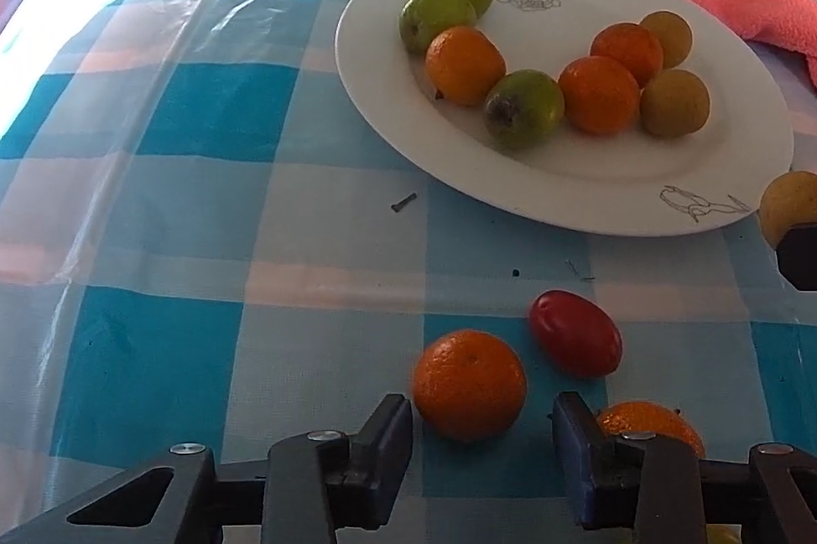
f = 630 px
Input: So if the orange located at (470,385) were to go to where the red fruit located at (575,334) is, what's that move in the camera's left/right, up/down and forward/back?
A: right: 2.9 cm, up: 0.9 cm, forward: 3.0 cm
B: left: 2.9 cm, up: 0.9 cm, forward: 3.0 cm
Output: A: right: 2.9 cm, up: 0.9 cm, forward: 3.0 cm
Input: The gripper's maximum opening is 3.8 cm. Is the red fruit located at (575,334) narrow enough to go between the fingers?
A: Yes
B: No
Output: A: Yes
